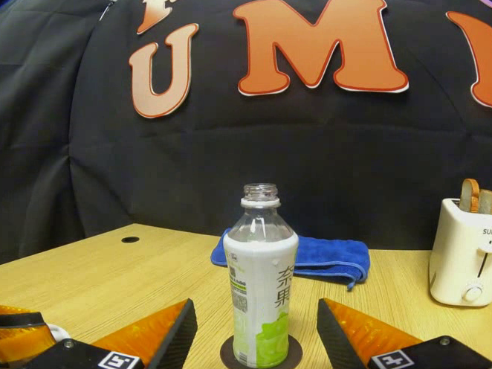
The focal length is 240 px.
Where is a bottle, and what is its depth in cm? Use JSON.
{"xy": [260, 242], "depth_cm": 16.4}
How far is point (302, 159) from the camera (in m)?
0.492
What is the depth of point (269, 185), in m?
0.176
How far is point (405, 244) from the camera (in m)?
0.467
